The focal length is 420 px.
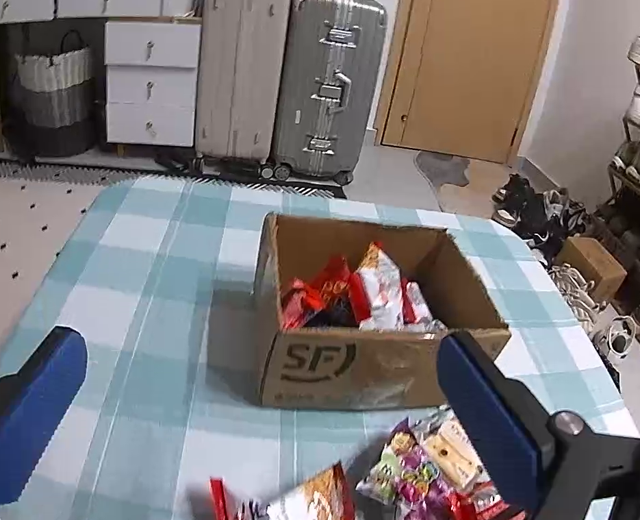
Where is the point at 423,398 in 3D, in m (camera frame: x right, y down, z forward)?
(0.109, 0.144, 0.413)

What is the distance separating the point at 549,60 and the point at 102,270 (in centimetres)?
271.4

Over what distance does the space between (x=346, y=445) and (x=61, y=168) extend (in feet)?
5.699

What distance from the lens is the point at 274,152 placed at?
1741 millimetres

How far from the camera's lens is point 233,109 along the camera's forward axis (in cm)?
159.1

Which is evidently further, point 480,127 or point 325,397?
point 480,127

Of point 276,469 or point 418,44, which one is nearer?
point 276,469

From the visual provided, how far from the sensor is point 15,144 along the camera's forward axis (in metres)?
1.572

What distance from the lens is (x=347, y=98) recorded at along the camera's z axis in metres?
1.602

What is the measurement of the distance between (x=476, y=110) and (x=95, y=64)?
2.068 meters

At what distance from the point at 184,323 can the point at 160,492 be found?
0.205 metres

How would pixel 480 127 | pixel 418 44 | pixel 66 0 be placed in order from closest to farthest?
pixel 66 0 → pixel 418 44 → pixel 480 127

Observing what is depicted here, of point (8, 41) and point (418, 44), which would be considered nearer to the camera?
point (8, 41)

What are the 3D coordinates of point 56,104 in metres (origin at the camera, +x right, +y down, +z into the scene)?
(-1.123, -0.651, 1.458)

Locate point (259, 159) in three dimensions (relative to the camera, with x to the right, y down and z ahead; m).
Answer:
(-0.256, -0.424, 1.740)

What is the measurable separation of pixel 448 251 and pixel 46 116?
69.54 inches

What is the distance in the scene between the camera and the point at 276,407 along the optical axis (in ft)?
1.330

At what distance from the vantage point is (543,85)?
225.0 cm

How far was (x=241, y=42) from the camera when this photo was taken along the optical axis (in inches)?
55.99

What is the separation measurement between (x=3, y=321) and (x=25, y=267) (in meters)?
0.240

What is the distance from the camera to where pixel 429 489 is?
32.3 cm

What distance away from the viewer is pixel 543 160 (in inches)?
94.43

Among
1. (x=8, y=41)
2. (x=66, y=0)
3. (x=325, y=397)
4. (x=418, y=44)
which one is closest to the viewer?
(x=325, y=397)
